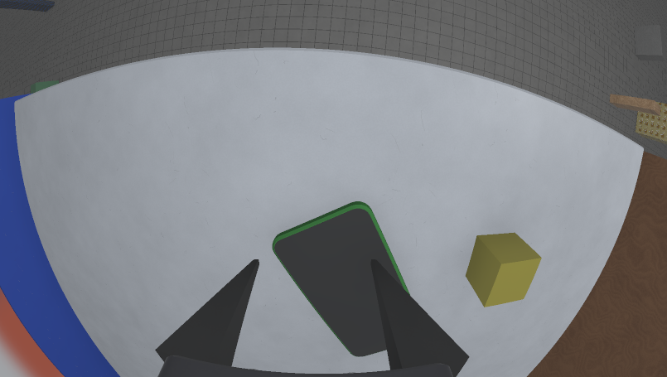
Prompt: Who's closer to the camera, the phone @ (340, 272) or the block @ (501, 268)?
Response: block

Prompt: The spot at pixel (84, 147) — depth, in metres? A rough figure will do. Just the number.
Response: 0.16

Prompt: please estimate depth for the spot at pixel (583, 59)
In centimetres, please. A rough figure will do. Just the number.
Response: 79

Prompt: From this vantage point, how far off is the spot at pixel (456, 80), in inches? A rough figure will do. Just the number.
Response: 5

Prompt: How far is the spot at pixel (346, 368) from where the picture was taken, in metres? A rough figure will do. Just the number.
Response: 0.23

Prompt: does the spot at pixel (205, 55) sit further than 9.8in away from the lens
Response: nope

